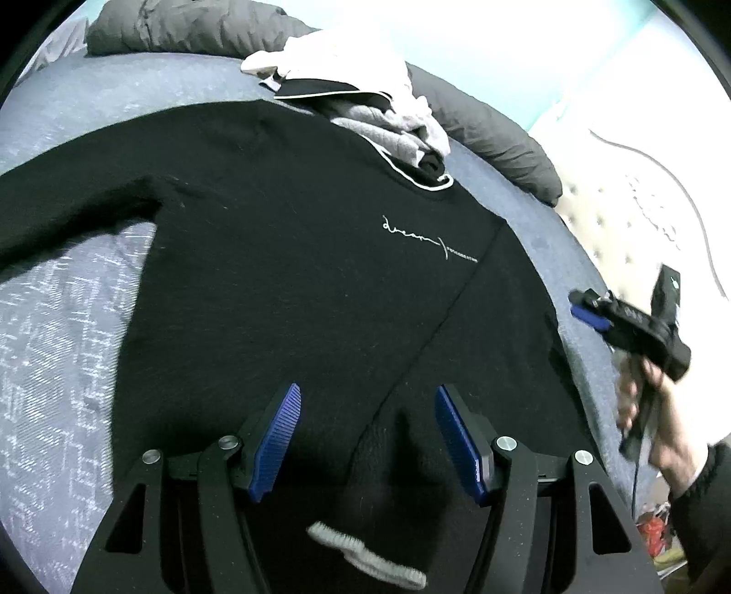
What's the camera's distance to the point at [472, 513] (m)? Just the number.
0.134
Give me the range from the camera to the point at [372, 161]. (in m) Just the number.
0.287
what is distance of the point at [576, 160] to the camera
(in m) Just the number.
0.850
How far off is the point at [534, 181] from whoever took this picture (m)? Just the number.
0.859
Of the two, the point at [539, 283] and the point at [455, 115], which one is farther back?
point at [455, 115]
